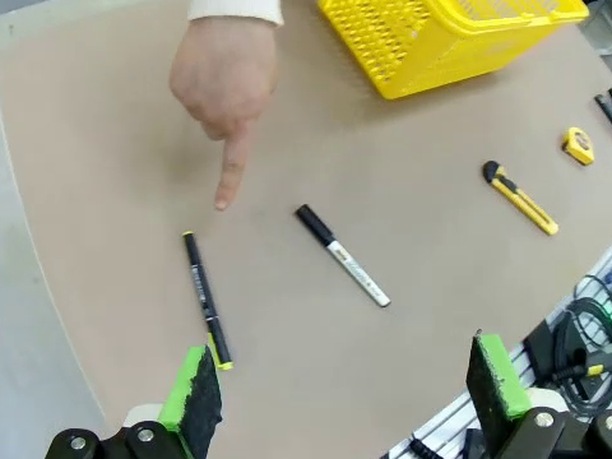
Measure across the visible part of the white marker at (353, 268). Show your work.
Physical span ≈ 13.5 cm
Endpoints: (299, 207), (385, 305)
Span in pixels = sqrt((385 - 299)^2 + (305 - 207)^2) = 130 px
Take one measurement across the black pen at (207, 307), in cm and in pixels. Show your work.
Physical span ≈ 13.3 cm
Endpoints: (185, 232), (226, 369)
Span in pixels = sqrt((226 - 185)^2 + (369 - 232)^2) = 143 px
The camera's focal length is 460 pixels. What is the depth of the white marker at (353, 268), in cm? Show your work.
Distance from the camera = focal length * physical span / span in pixels = 460 * 13.5 / 130 = 47.8 cm
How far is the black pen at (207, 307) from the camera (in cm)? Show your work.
Distance from the camera = focal length * physical span / span in pixels = 460 * 13.3 / 143 = 42.8 cm
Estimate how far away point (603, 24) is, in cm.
331.9
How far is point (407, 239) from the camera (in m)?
0.522
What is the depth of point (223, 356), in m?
0.390
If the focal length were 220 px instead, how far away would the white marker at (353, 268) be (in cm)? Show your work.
Distance from the camera = focal length * physical span / span in pixels = 220 * 13.5 / 130 = 22.8 cm
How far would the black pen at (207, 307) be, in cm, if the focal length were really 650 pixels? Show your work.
Distance from the camera = focal length * physical span / span in pixels = 650 * 13.3 / 143 = 60.5 cm
